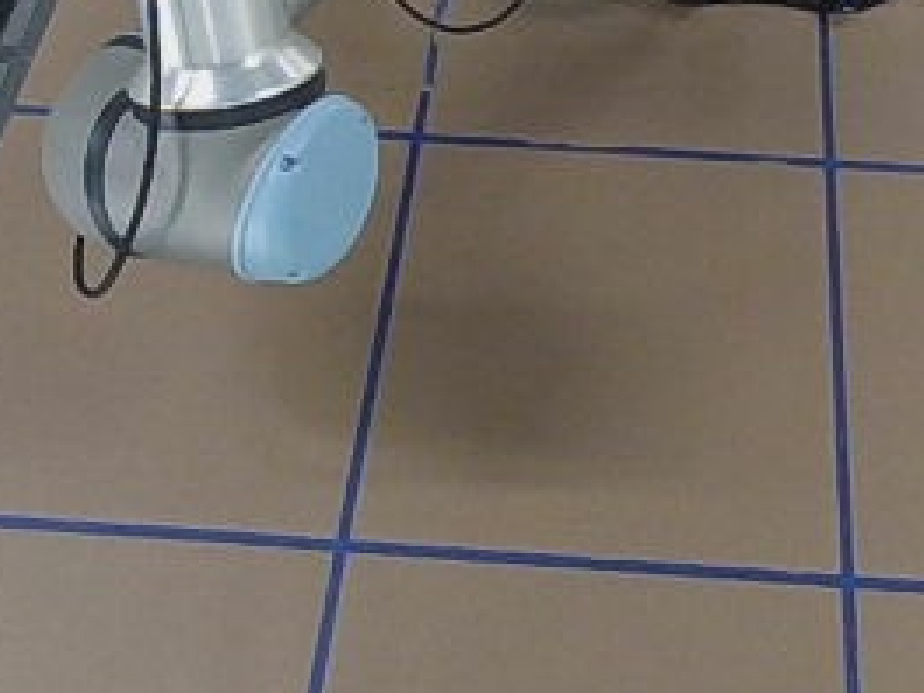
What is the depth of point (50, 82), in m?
1.29
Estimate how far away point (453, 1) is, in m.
1.36
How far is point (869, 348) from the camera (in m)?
1.12
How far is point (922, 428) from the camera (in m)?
1.08
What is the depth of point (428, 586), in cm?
100.6
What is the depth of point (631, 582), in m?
1.01
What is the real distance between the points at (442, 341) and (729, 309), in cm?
25.4
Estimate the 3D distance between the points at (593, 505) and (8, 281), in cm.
56.2
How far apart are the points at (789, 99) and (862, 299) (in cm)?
23.3
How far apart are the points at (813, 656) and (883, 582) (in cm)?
8.0
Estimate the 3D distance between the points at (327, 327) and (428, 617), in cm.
27.4
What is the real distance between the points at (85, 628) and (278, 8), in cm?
54.0
